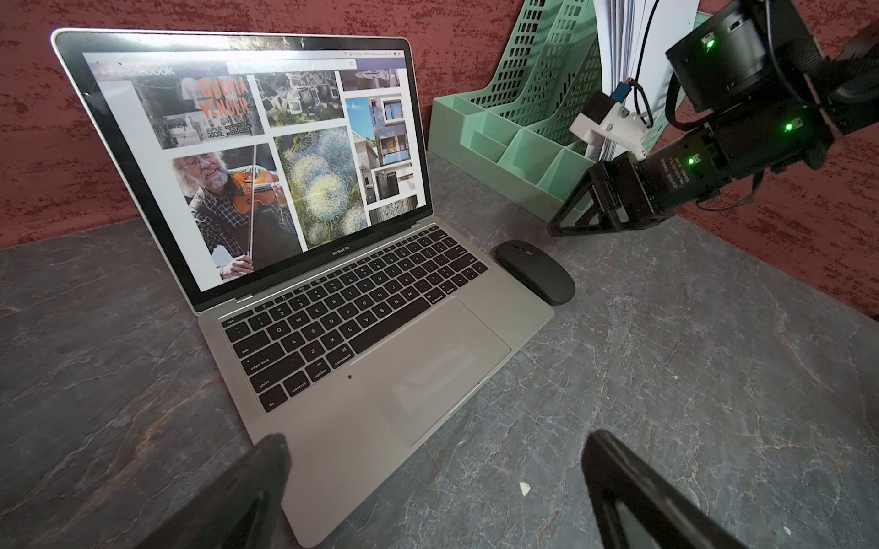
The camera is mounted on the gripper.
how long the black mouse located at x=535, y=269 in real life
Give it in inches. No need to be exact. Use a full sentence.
The estimated length of the black mouse located at x=535, y=269 is 4 in.

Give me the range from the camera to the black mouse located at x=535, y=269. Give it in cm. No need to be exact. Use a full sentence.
The black mouse located at x=535, y=269 has a depth from the camera of 40 cm.

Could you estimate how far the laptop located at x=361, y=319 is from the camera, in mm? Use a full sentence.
From the viewpoint of this photo, the laptop located at x=361, y=319 is 315 mm away.

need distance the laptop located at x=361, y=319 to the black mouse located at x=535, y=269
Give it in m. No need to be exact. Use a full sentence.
The laptop located at x=361, y=319 and the black mouse located at x=535, y=269 sit about 0.23 m from each other.

